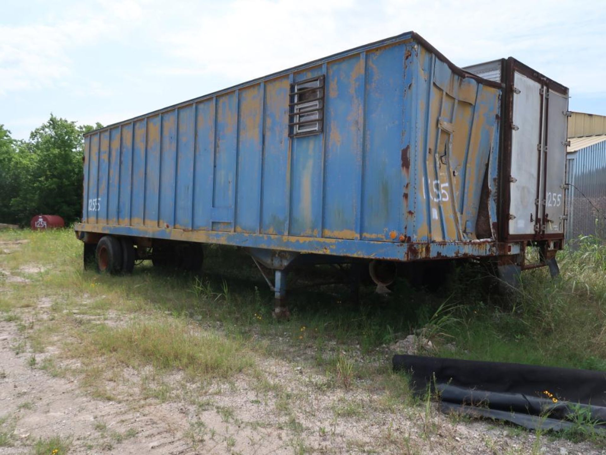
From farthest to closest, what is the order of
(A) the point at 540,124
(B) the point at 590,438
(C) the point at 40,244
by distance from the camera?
(C) the point at 40,244 > (A) the point at 540,124 > (B) the point at 590,438

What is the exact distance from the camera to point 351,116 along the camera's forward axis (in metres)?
5.17

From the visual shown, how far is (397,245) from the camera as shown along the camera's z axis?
454 centimetres

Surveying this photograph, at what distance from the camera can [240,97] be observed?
263 inches

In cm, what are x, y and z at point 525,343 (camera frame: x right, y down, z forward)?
(227, 119, 493)

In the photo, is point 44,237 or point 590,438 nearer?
point 590,438

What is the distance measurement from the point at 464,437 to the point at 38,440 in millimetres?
2722

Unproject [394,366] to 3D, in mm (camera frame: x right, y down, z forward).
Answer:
(807, 1226, 4277)

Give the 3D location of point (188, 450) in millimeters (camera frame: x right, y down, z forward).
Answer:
(-703, 1364, 2957)

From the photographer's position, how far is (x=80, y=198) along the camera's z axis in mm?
25125

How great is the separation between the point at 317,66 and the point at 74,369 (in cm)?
405

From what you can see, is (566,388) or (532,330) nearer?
(566,388)

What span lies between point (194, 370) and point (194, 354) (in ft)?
0.94

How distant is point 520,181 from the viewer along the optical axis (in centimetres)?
594

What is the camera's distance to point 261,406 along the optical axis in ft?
11.8

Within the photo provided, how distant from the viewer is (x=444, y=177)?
5.05 m

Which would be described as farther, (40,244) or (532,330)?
(40,244)

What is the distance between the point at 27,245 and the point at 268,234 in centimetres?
1348

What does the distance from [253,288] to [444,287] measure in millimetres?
3315

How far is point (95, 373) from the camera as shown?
4.18 m

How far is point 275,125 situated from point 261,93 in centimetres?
54

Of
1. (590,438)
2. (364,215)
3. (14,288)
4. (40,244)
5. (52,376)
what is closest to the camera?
(590,438)

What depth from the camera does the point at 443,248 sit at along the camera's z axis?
4.85m
